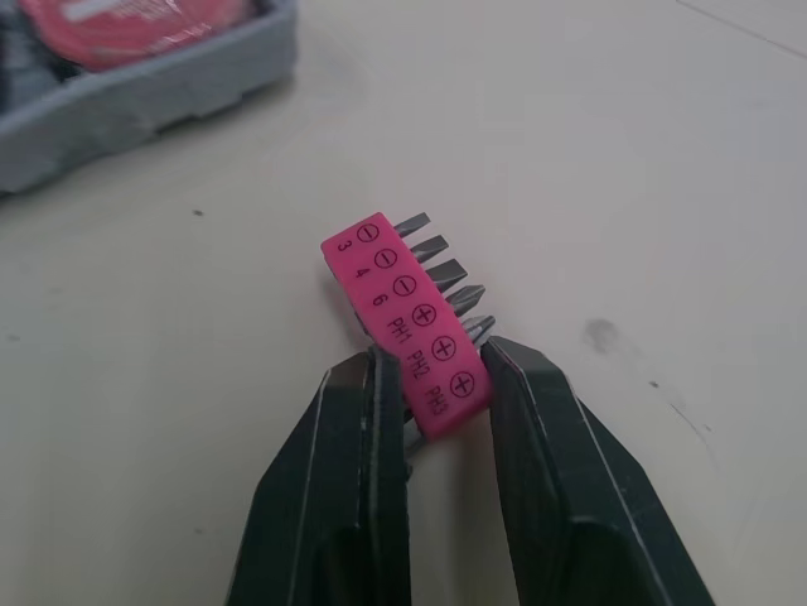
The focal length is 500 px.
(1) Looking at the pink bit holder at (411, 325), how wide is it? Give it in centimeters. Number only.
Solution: 1.6
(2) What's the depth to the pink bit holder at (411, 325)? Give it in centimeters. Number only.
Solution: 9.6
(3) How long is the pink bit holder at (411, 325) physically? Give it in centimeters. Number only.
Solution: 4.6
